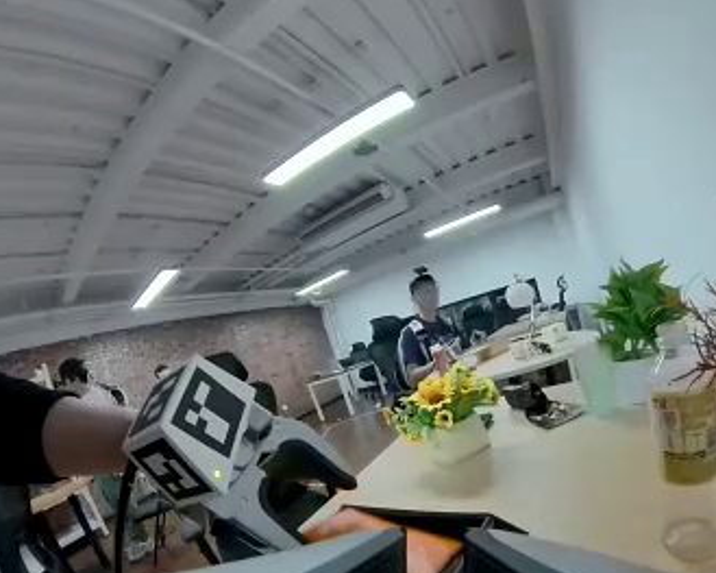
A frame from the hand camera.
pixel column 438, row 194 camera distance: 4.53 m.
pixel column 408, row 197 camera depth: 4.65 m.
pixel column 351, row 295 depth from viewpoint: 5.42 m.
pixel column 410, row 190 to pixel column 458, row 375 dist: 4.36 m.
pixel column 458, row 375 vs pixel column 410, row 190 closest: Pixel column 458, row 375.
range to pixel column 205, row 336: 5.14 m.
